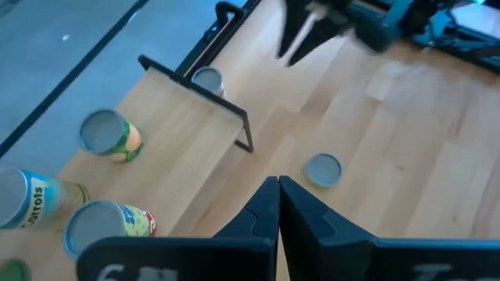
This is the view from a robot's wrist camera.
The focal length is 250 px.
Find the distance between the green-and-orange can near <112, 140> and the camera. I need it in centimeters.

33.3 cm

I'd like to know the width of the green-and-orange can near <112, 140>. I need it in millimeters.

58 mm

